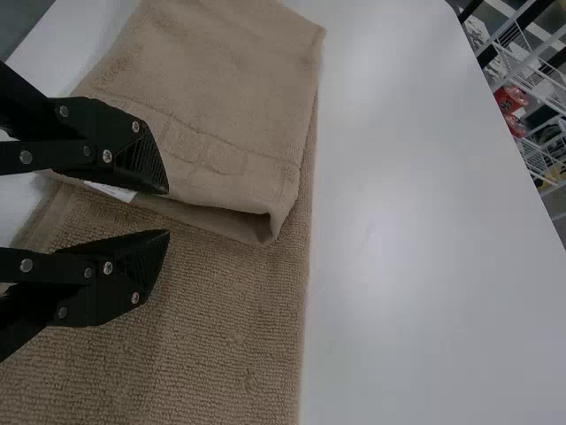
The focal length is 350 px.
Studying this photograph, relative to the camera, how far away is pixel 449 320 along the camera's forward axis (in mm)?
292

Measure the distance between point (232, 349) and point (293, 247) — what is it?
8.0cm

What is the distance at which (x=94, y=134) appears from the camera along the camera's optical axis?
5.03 inches

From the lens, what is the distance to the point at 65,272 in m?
0.113

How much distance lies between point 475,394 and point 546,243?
0.253m

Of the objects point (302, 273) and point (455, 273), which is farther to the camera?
point (455, 273)

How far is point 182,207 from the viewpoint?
225 millimetres

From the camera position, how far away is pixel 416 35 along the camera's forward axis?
0.586 meters

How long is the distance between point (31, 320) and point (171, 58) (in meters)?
0.248

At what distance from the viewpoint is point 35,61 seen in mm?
245

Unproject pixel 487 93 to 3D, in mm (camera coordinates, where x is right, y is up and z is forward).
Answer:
(343, 201, 591)

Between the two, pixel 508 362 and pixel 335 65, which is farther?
pixel 335 65

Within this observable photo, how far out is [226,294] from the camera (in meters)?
0.210

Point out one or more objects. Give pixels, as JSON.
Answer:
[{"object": "white tag", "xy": [112, 190]}]

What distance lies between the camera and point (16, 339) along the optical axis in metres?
0.107

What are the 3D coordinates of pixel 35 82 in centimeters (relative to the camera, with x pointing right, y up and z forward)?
(-17.2, 8.8, 23.6)

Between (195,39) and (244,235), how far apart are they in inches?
8.03
